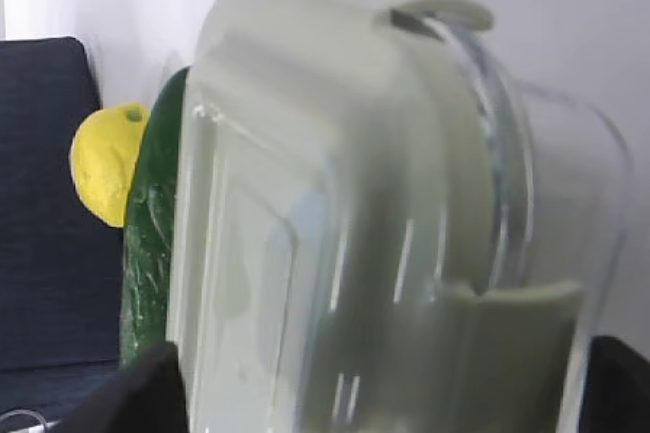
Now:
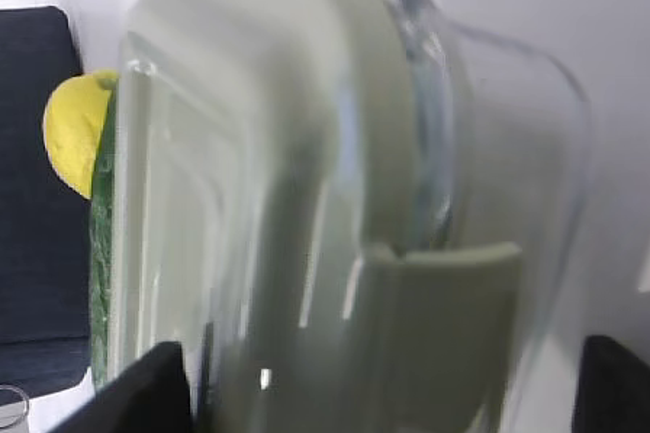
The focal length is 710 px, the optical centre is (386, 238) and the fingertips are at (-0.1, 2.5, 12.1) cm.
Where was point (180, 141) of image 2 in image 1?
[247, 181]
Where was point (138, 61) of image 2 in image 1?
[203, 107]
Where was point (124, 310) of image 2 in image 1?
[181, 339]
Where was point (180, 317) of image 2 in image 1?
[246, 345]
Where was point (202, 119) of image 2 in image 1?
[273, 163]
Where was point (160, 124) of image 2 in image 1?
[225, 165]
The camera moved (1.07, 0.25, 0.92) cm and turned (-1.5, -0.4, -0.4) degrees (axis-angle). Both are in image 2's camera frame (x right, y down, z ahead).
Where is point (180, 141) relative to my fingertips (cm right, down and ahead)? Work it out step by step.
Same point in image 1: (247, 181)
Lens distortion: small
Without the rotation = (247, 181) rotated by (1.5, 0.4, 0.4) degrees = (252, 161)
Disparity in x = 252 - 180 = 72 px
Pixels from centre = 252 - 386 = -134 px
Depth = (focal length * move right - pixels from centre * move ahead) / disparity = (710 * 1.07 - (-134) * 0.92) / 72 = (759.7 - (-123.28)) / 72 = 882.98 / 72 = 12.3 cm
Right of the camera = (x - centre x) * depth / focal length = (180 - 386) * 12.3 / 710 = -3.6 cm
Down from the camera = (y - centre y) * depth / focal length = (141 - 238) * 12.3 / 710 = -1.7 cm
From the fingertips = (right, down, depth) - fingertips = (-3.6, -1.7, 12.3) - (-0.1, 2.5, 12.1) = (-3.5, -4.2, 0.2) cm
Between the fingers? no
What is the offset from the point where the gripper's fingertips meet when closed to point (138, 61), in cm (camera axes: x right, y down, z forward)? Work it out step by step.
Same point in image 1: (203, 107)
Lens distortion: small
Without the rotation = (203, 107) rotated by (1.5, 0.4, 0.4) degrees = (208, 87)
Disparity in x = 208 - 138 = 70 px
Pixels from centre = 208 - 386 = -178 px
Depth = (focal length * move right - pixels from centre * move ahead) / disparity = (710 * 1.07 - (-178) * 0.92) / 70 = (759.7 - (-163.76)) / 70 = 923.46 / 70 = 13.2 cm
Right of the camera = (x - centre x) * depth / focal length = (138 - 386) * 13.2 / 710 = -4.6 cm
Down from the camera = (y - centre y) * depth / focal length = (61 - 238) * 13.2 / 710 = -3.3 cm
From the fingertips = (right, down, depth) - fingertips = (-4.6, -3.3, 13.2) - (-0.1, 2.5, 12.1) = (-4.5, -5.8, 1.1) cm
Between the fingers? no
